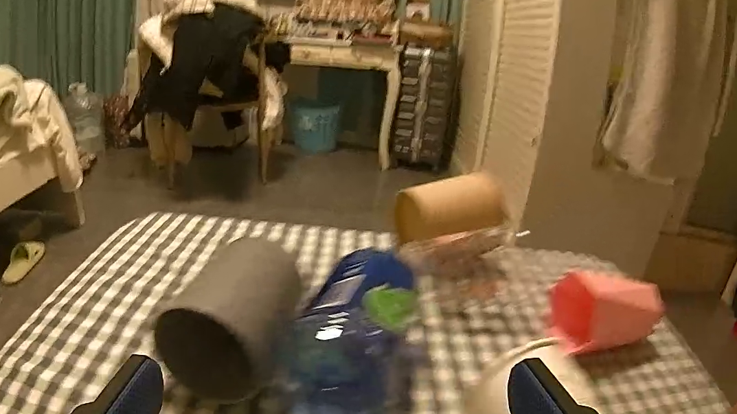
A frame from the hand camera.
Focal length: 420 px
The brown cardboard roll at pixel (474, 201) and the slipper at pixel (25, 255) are 150 centimeters apart.
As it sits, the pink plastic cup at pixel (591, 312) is 6 centimeters tall.
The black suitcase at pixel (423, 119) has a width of 31 centimeters.
